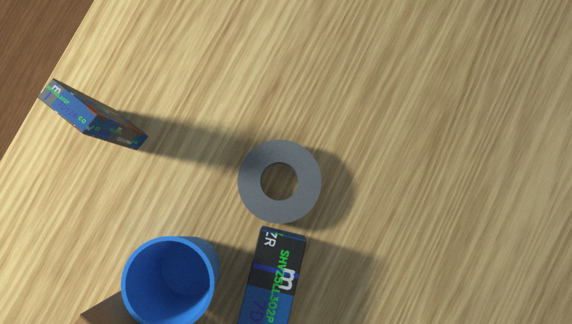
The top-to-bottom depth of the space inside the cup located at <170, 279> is 6.0 cm.
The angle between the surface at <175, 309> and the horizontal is 84 degrees.
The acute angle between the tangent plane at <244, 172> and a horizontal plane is 0 degrees.
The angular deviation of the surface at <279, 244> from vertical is 90 degrees.
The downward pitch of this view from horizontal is 85 degrees.
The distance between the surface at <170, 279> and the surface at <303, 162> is 14.9 cm.
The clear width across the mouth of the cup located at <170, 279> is 5.9 cm.
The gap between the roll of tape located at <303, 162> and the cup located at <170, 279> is 4.3 cm.
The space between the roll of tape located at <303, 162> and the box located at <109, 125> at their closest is 8.8 cm.
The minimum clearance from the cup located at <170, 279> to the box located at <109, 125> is 7.9 cm.
